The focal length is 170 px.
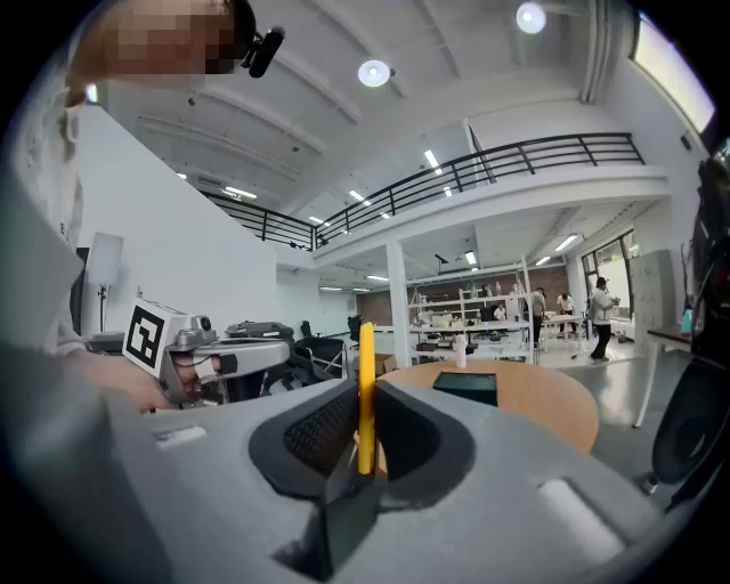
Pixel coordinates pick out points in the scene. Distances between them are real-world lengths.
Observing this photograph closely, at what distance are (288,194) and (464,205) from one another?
5.692 m

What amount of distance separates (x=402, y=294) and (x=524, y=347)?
84.29 inches

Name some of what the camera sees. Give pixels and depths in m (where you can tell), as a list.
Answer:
- box [465, 386]: 0.560 m
- table [548, 413]
- utility knife [366, 388]

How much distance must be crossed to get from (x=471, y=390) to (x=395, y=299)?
248.6cm

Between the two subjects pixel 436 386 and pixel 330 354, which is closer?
pixel 436 386

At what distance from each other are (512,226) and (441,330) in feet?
8.426

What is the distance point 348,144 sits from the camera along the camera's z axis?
3.723 m

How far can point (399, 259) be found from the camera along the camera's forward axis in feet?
9.842

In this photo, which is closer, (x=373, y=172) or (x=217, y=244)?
(x=217, y=244)

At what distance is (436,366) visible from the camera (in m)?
1.004

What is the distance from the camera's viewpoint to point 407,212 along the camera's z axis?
9.084ft

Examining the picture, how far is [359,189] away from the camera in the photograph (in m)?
5.775

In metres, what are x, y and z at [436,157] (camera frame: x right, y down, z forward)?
(2.124, -4.079, 4.262)

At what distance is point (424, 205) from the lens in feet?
8.472

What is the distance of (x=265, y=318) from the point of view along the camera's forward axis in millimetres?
1882

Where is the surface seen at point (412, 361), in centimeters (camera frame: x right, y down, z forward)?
(93.2, 140.5, 330.4)

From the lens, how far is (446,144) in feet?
12.169

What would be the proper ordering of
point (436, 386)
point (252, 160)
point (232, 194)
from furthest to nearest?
point (232, 194), point (252, 160), point (436, 386)
